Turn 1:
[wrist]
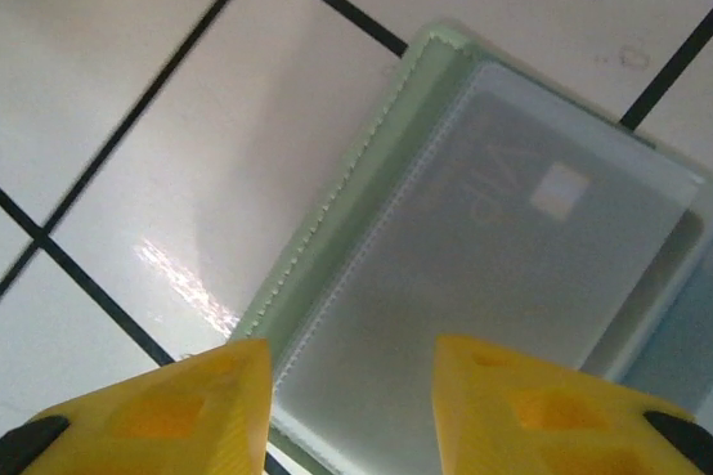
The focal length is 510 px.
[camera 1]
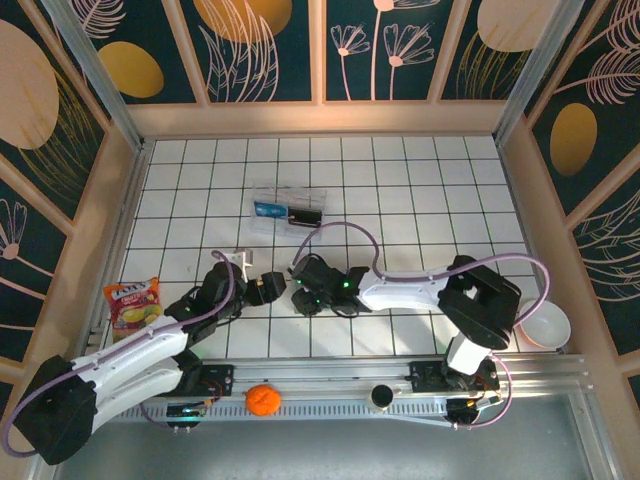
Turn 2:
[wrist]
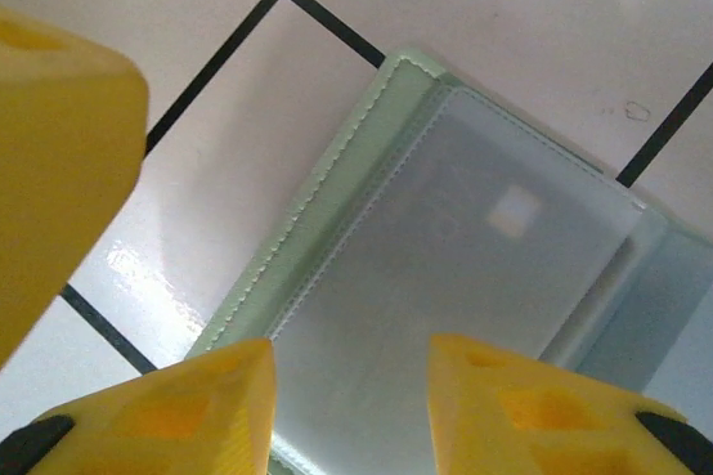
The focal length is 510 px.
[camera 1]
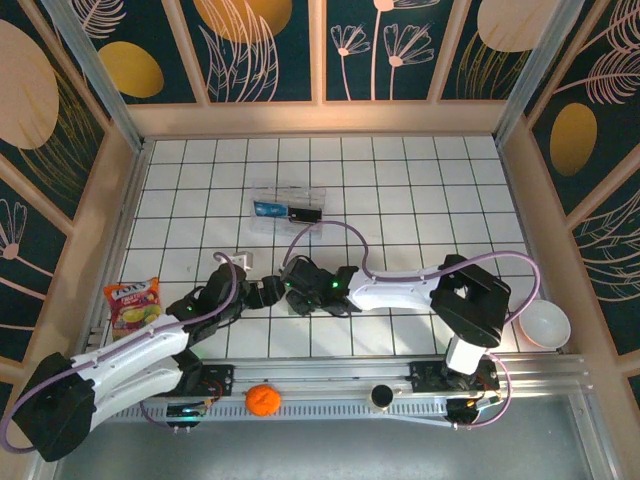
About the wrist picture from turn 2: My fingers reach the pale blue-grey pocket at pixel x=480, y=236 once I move 31 millimeters to the right, 8 millimeters up and 31 millimeters forward.
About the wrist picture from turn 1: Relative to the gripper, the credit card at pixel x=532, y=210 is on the right.
